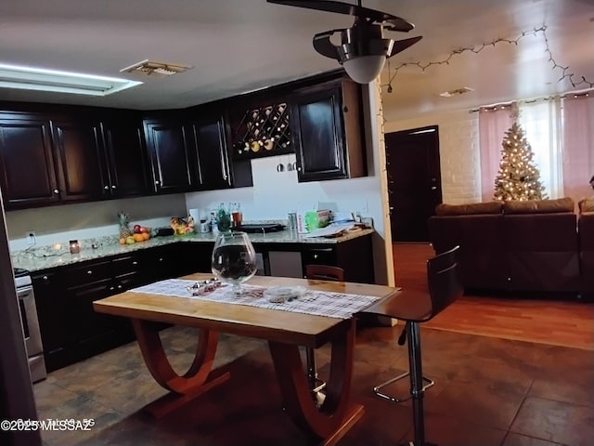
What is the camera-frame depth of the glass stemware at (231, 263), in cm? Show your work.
Edge pixels: (235, 231), (236, 295)
Physical size across the line of sight ≈ 33.4 cm
Size in pixels = √((236 − 235)² + (295 − 231)²) = 64 px
Focal length ≈ 450 px
Depth = focal length × physical size ÷ size in pixels = 450 × 33.4 ÷ 64 = 234.8 cm
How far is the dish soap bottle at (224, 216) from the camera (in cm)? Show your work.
Edge pixels: (221, 203), (224, 232)
Physical size across the line of sight ≈ 31.9 cm
Size in pixels = √((224 − 221)² + (232 − 203)²) = 29 px
Depth = focal length × physical size ÷ size in pixels = 450 × 31.9 ÷ 29 = 495.0 cm
